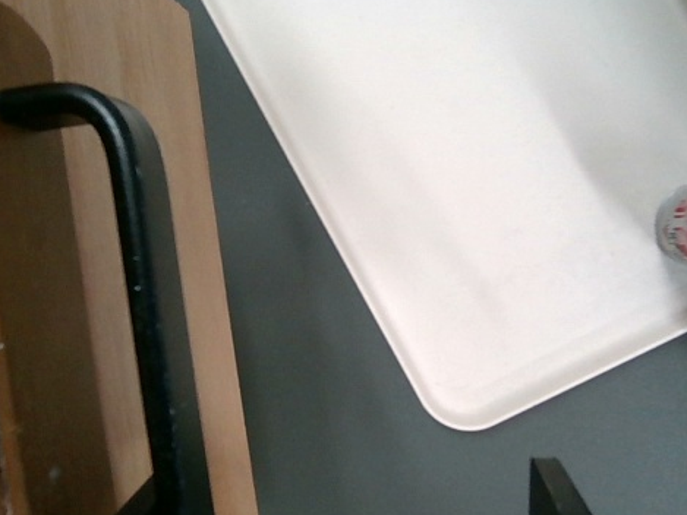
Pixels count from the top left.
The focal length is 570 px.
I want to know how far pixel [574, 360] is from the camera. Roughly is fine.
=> 36 cm
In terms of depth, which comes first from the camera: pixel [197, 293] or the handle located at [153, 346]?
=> the handle located at [153, 346]
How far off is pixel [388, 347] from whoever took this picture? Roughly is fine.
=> 39 cm
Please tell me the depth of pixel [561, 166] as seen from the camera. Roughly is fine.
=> 36 cm
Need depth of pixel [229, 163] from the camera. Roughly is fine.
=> 41 cm
